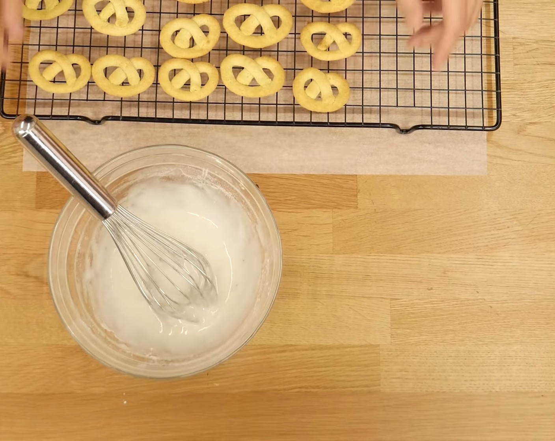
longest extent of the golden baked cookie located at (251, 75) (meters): 0.06
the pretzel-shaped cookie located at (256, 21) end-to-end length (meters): 0.06
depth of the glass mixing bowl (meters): 0.65
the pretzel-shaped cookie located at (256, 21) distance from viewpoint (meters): 0.69
